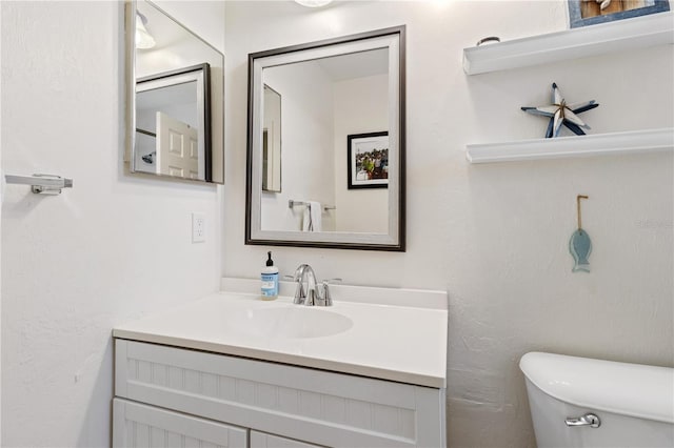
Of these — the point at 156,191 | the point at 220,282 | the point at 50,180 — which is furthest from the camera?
the point at 220,282

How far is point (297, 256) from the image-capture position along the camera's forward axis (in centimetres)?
142

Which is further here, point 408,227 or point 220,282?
point 220,282

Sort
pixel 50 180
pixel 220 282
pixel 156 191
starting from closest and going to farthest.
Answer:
pixel 50 180
pixel 156 191
pixel 220 282

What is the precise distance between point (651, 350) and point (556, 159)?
25.0 inches

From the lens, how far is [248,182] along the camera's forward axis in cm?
147

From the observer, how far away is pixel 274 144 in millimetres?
1428

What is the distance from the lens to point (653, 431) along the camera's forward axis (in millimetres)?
788

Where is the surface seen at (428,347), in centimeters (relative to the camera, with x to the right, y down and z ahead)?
(23, 32, 87)

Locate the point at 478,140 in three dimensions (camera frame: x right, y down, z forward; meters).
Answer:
(0.49, -0.29, 1.18)

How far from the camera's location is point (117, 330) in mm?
1014

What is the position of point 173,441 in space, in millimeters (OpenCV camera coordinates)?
(-454, 603, 942)

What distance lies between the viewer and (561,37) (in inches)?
40.2

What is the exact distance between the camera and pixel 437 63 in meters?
1.23

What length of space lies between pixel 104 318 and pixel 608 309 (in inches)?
60.0

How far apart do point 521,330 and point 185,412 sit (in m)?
1.06

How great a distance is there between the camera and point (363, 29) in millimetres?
1319

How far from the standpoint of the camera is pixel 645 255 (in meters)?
1.02

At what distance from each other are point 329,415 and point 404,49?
121cm

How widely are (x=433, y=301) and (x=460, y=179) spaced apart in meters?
0.44

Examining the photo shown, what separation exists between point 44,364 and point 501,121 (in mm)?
1497

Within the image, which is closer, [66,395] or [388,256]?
[66,395]
